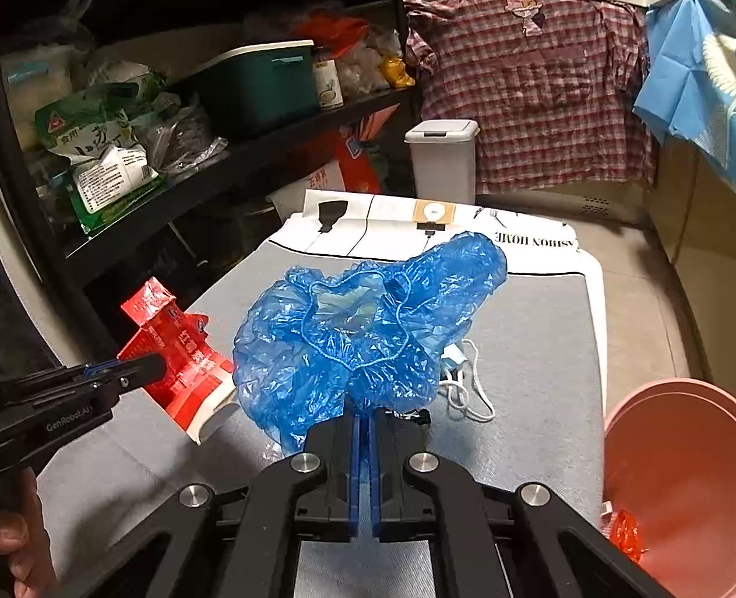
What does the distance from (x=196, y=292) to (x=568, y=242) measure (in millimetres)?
612

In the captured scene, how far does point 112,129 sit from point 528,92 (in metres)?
1.091

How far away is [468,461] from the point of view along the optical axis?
0.736ft

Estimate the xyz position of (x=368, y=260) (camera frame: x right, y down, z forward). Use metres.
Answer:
(0.000, -0.049, 0.458)

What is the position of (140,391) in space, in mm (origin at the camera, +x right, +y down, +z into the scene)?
(-241, 97, 316)

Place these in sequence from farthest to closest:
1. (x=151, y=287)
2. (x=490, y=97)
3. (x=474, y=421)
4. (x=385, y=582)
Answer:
(x=490, y=97) → (x=474, y=421) → (x=151, y=287) → (x=385, y=582)

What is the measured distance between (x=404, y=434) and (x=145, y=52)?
0.941 m

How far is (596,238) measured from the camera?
3.261 feet

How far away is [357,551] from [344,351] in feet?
0.493

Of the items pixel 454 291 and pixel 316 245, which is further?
pixel 316 245

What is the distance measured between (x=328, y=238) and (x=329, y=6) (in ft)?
3.060

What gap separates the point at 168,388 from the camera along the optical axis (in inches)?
8.11

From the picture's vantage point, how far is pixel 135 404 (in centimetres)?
30.2

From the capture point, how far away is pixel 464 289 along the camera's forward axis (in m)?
0.144

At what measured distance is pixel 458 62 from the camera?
93.4 cm

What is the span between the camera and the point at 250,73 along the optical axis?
1.626ft

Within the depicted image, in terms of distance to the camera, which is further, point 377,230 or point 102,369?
point 377,230

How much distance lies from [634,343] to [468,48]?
963mm

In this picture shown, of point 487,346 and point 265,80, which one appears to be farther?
point 265,80

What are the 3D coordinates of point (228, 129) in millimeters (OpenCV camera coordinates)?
(-245, -301, 550)

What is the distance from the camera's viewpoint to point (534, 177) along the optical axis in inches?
41.72

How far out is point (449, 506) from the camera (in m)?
0.063

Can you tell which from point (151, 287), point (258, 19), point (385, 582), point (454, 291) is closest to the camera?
point (454, 291)
